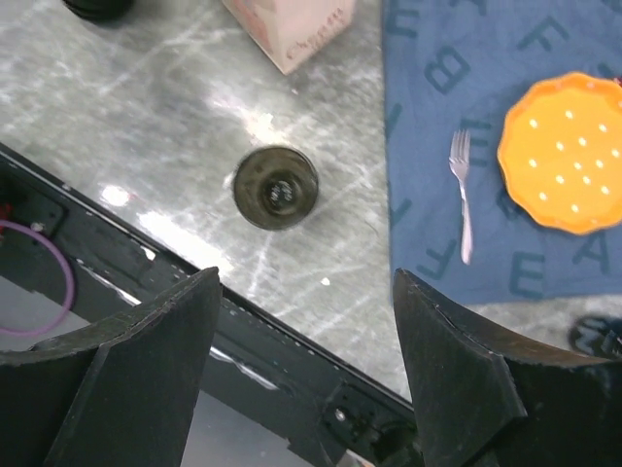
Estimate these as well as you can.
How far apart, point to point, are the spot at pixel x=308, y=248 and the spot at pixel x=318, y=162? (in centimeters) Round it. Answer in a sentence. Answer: Taking depth into account, the spot at pixel x=308, y=248 and the spot at pixel x=318, y=162 are 11 centimeters apart.
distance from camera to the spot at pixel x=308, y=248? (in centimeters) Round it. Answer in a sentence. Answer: The estimated depth of the spot at pixel x=308, y=248 from the camera is 49 centimeters.
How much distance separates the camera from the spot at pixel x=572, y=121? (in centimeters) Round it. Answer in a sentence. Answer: Looking through the camera, the spot at pixel x=572, y=121 is about 48 centimeters away.
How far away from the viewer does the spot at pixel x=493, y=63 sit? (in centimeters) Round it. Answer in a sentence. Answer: The spot at pixel x=493, y=63 appears at a camera distance of 48 centimeters.
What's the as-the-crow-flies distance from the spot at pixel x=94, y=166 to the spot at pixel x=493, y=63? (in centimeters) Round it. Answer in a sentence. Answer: As the crow flies, the spot at pixel x=94, y=166 to the spot at pixel x=493, y=63 is 52 centimeters.
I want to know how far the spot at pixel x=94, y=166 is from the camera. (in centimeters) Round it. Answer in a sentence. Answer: Along the camera's viewing axis, the spot at pixel x=94, y=166 is 48 centimeters out.
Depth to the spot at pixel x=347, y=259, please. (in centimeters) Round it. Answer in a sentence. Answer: Measured from the camera, the spot at pixel x=347, y=259 is 49 centimeters away.
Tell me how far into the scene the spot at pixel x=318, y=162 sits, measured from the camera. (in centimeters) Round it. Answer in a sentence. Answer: From the lens, the spot at pixel x=318, y=162 is about 49 centimeters away.
